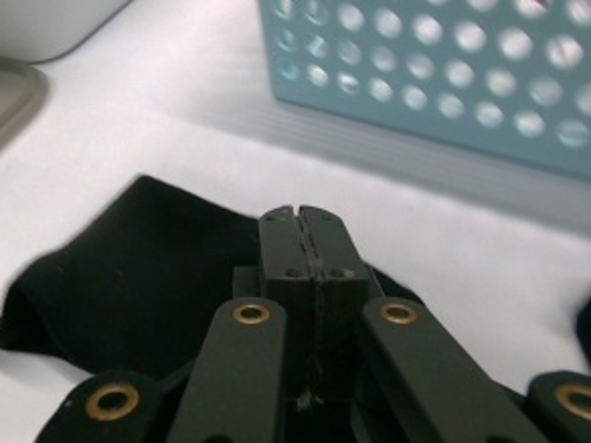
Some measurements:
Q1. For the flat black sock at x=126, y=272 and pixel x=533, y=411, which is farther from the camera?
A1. the flat black sock at x=126, y=272

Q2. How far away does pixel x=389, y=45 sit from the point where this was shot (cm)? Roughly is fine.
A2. about 18 cm

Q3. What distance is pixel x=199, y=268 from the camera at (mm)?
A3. about 164 mm

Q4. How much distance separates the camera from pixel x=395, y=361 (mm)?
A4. about 64 mm

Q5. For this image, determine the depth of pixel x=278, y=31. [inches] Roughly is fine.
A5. about 8 in

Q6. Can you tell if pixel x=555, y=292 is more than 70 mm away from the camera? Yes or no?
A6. yes

